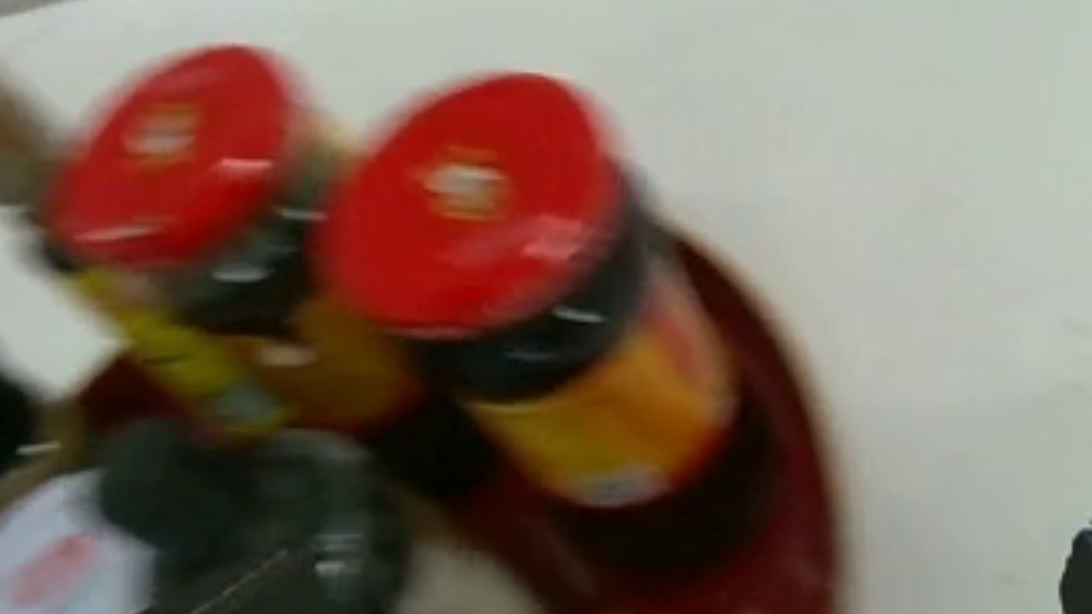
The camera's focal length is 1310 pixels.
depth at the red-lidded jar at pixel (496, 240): 25.7 cm.
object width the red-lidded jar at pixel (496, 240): 5.6 cm.
